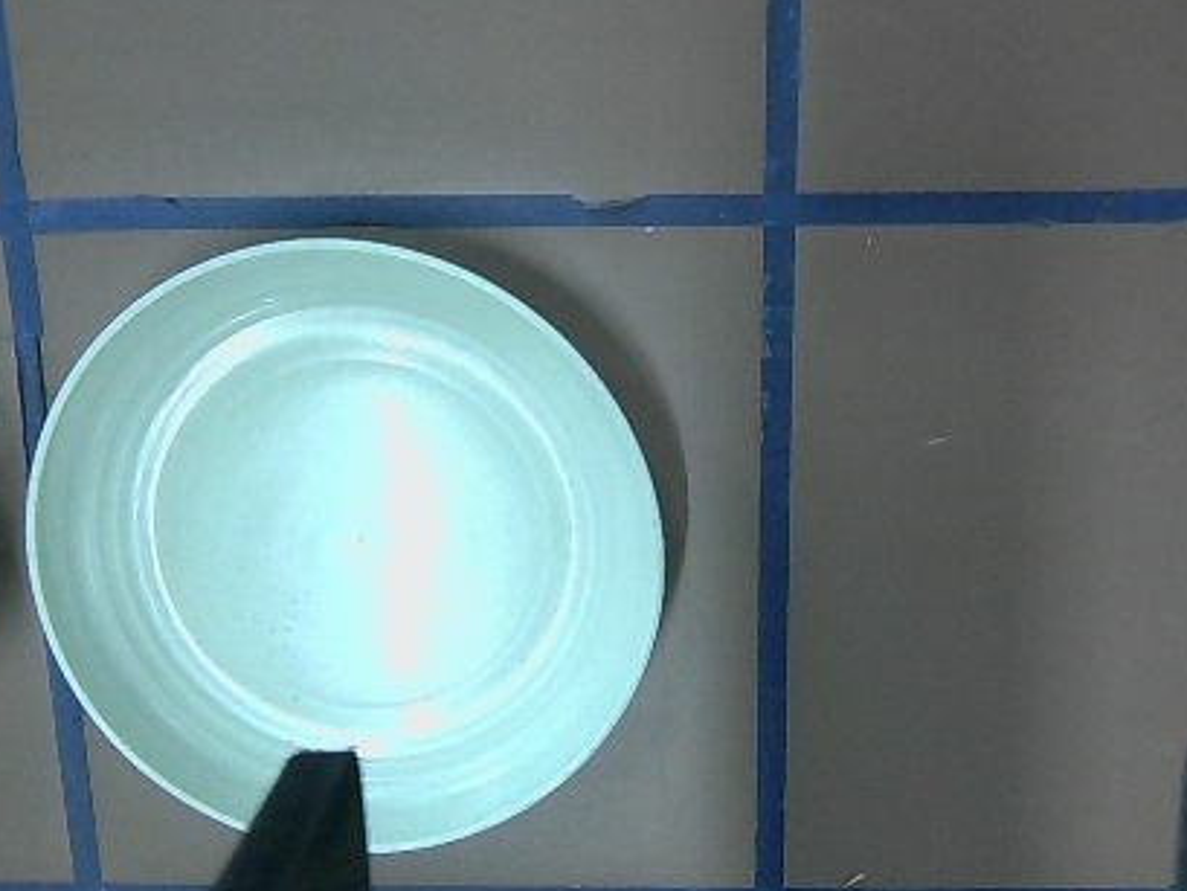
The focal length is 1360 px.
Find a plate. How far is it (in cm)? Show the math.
Location: (343, 506)
Endpoints: (31, 486), (660, 597)
Size in the image = sqrt((660 - 31)^2 + (597 - 486)^2) = 639 px
Physical size: about 19.7 cm
Depth = focal length * physical size / size in the image = 1360 * 19.7 / 639 = 41.9 cm
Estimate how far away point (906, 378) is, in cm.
42.7
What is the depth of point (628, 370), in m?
0.43
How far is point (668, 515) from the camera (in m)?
0.44
